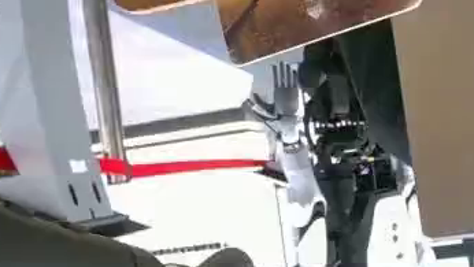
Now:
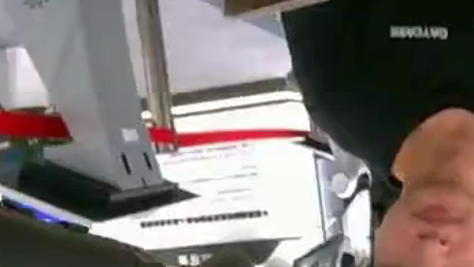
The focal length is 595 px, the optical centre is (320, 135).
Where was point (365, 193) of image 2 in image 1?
[320, 222]
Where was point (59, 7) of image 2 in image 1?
[4, 37]
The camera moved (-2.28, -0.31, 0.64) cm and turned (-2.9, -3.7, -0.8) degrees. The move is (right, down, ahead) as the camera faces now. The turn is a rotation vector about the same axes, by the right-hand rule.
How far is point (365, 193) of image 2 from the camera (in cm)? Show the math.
Same point in image 1: (320, 222)
Lens distortion: small
Corrected for the turn = (320, 222) rotated by (2.9, 3.7, 0.8) degrees = (357, 192)
Parallax in x = 357 - 365 = -8 px, too small to triangulate
Estimated depth ≈ 182.2 cm
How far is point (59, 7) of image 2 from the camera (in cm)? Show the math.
Same point in image 1: (4, 37)
Lens distortion: small
Corrected for the turn = (4, 37) rotated by (2.9, 3.7, 0.8) degrees = (50, 5)
Parallax in x = 50 - 59 = -9 px, too small to triangulate
Estimated depth ≈ 127.1 cm
